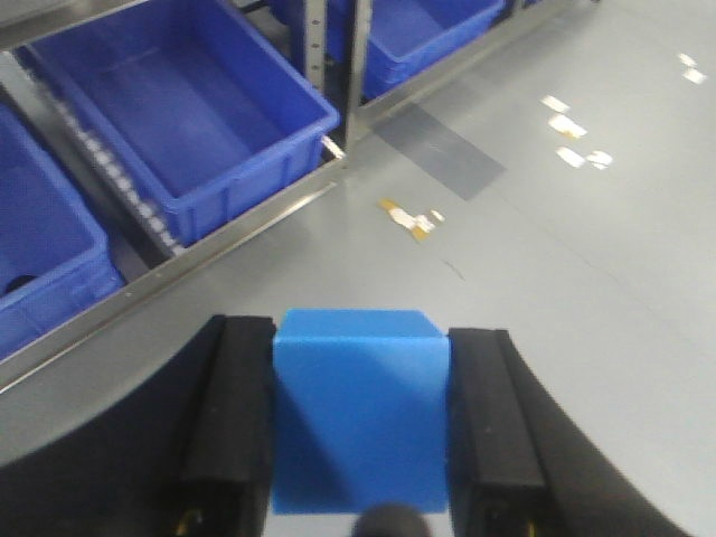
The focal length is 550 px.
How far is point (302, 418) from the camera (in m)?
0.117
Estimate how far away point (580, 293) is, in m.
1.273
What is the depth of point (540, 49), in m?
1.775
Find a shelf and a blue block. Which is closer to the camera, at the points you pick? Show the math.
Shelf: pixel (229, 237), depth ≈ 107.8 cm
Blue block: pixel (360, 420), depth ≈ 11.8 cm
Comparison: 11.8 < 107.8
Answer: blue block
